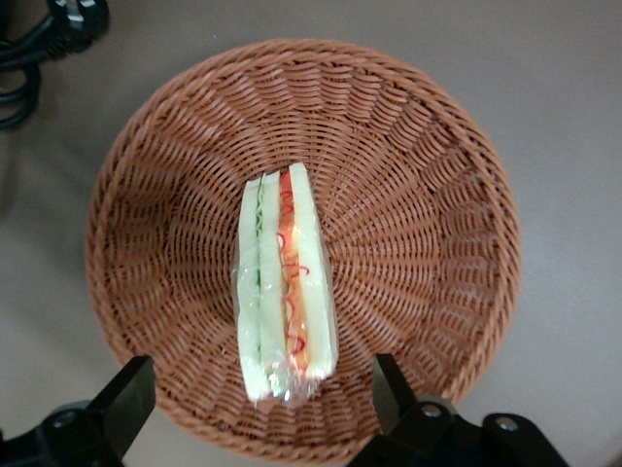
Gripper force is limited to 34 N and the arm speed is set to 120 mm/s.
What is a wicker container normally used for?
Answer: Holding or carrying items
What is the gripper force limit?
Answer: The gripper force limit is 34 N.
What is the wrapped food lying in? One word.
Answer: Basket
How far is the basket located at (418, 195) from me, looking through this camera? No need to be exact.
Answer: 28 cm, roughly.
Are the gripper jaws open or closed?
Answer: The gripper jaws are open.
